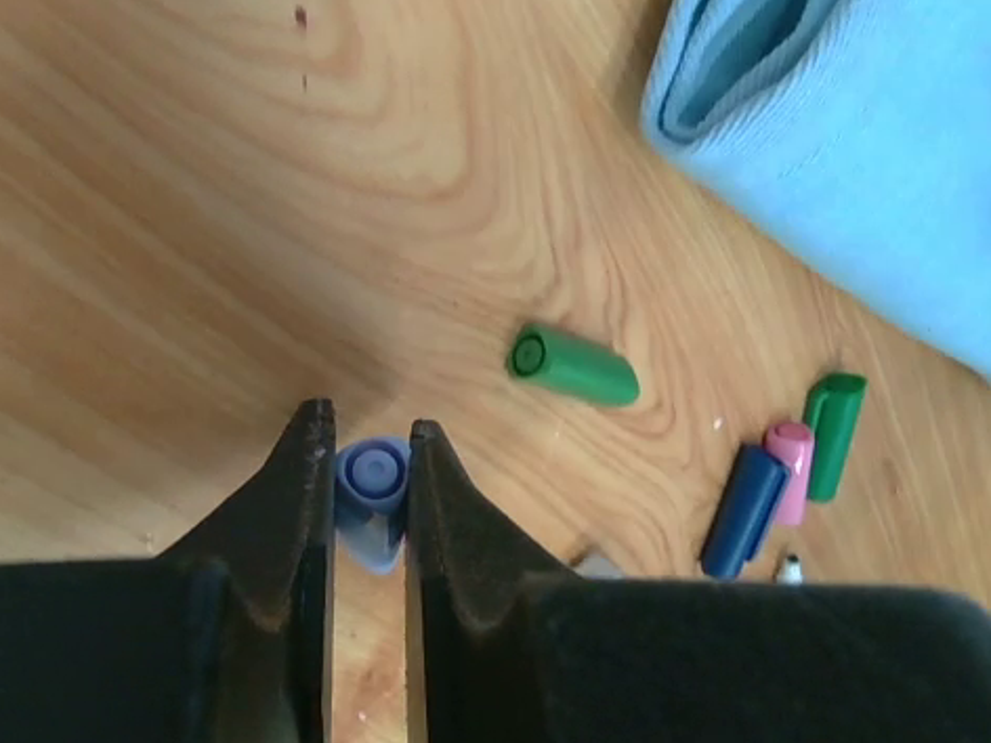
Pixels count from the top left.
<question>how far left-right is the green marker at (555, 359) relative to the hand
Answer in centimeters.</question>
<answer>right by 3.6 cm</answer>
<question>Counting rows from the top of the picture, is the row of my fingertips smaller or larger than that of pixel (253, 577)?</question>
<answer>smaller</answer>
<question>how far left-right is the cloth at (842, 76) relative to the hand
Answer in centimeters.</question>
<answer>right by 8.2 cm</answer>
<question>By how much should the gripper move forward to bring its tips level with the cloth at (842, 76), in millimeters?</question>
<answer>approximately 46 mm</answer>
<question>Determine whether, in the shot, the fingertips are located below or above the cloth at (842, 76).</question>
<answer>below</answer>
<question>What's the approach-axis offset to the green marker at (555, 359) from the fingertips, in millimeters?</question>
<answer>approximately 22 mm</answer>
